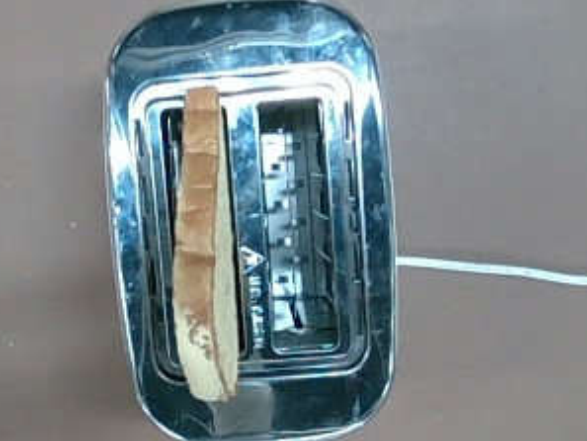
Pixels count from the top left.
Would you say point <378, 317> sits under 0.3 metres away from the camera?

No.

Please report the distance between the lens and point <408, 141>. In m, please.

0.598 metres.

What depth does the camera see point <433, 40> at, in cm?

59.2 centimetres.

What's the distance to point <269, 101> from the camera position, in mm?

411 millimetres.

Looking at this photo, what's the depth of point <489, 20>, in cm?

59.3 centimetres.

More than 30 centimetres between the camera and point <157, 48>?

Yes.

